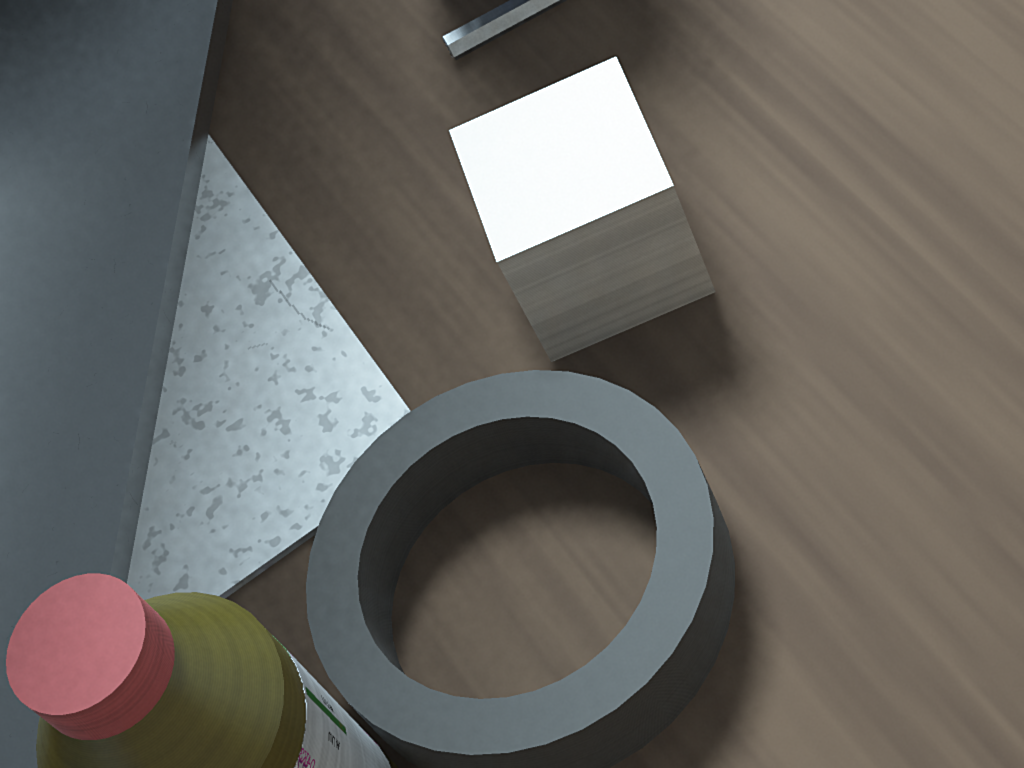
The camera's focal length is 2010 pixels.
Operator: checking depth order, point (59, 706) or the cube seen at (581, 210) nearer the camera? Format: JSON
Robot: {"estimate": "point (59, 706)"}
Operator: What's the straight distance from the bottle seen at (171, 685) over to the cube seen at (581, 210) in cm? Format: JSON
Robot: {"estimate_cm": 17.0}
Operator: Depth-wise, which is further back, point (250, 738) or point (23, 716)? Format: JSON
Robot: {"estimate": "point (23, 716)"}
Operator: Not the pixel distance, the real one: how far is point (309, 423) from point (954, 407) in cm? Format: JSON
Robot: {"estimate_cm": 17.4}
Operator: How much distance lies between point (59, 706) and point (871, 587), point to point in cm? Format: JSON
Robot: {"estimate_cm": 19.6}
